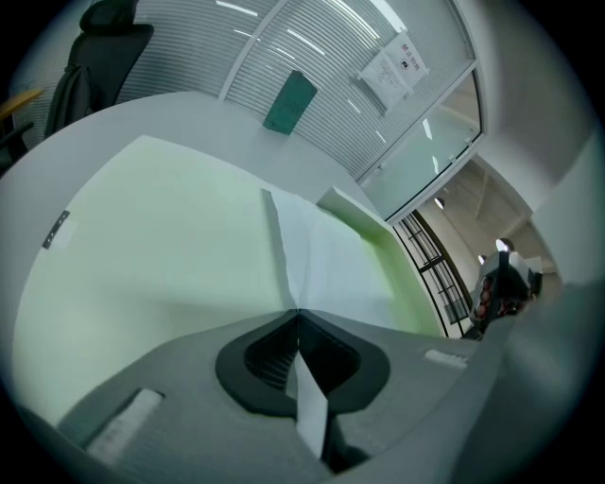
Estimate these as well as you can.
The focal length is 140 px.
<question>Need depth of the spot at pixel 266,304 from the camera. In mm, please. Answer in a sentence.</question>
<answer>The spot at pixel 266,304 appears at a camera distance of 106 mm.</answer>
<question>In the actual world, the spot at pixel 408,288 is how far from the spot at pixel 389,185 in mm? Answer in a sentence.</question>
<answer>A string stretched from the spot at pixel 408,288 to the spot at pixel 389,185 would measure 1935 mm.</answer>
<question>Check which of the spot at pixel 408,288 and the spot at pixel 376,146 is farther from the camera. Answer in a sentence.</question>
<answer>Between the spot at pixel 408,288 and the spot at pixel 376,146, the more distant from the lens is the spot at pixel 376,146.</answer>
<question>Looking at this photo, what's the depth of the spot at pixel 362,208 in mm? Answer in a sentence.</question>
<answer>The spot at pixel 362,208 has a depth from the camera of 263 mm.</answer>
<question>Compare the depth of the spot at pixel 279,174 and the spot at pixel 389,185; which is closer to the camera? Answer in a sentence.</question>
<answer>Between the spot at pixel 279,174 and the spot at pixel 389,185, the lens is nearest to the spot at pixel 279,174.</answer>
